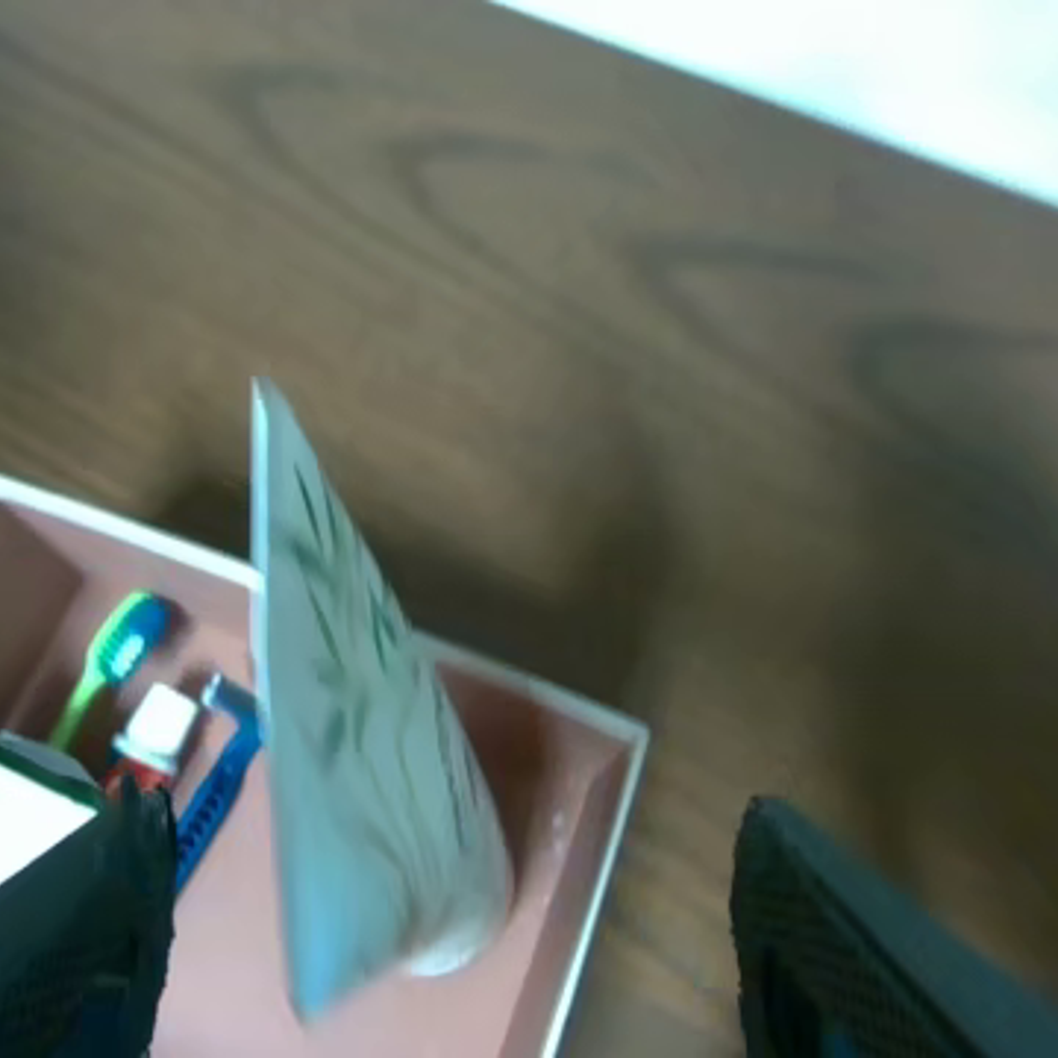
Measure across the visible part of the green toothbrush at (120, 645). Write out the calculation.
Real span ≈ 5.6 cm
Edges: (53, 727), (158, 600)
Span in pixels = √((158 - 53)² + (727 - 600)²) = 165 px
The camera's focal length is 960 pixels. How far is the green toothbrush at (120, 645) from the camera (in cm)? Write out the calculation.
Distance = focal length × real span / span in pixels = 960 × 5.6 / 165 = 32.6 cm
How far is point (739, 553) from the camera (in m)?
0.337
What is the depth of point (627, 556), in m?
0.337
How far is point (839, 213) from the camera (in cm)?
39.1
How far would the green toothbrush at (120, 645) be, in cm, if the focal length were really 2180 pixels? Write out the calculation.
Distance = focal length × real span / span in pixels = 2180 × 5.6 / 165 = 74.0 cm
